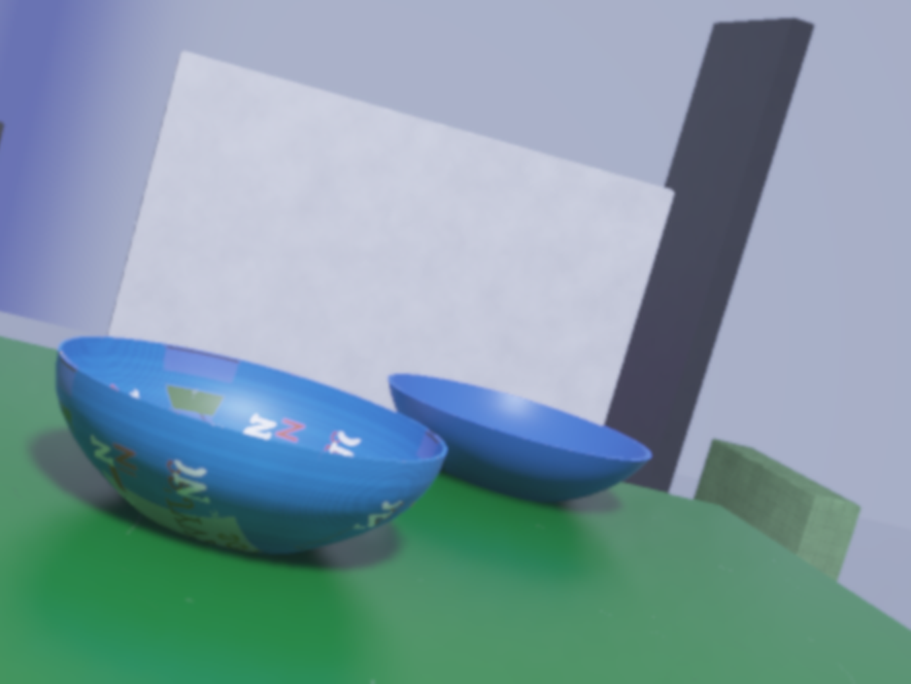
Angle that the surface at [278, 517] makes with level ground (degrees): 49
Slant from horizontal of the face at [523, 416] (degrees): 58
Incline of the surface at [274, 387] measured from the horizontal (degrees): 80
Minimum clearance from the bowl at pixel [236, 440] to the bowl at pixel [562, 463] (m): 0.141
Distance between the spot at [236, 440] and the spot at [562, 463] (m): 0.340
